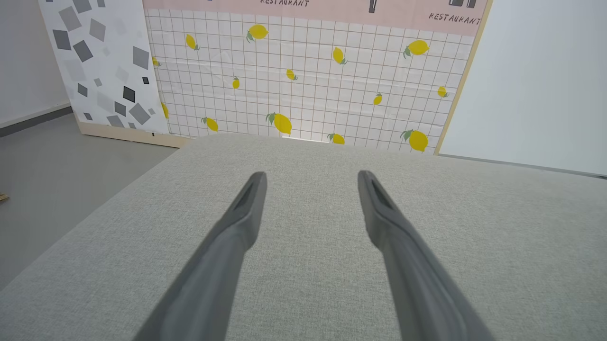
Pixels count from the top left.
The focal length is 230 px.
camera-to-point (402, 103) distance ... 0.93 m.
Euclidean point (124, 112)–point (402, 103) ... 1.32 m.
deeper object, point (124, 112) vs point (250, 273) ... Point (124, 112).
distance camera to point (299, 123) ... 1.04 m.
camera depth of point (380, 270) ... 0.24 m.
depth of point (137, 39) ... 0.96 m.
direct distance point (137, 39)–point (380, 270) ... 1.24 m.
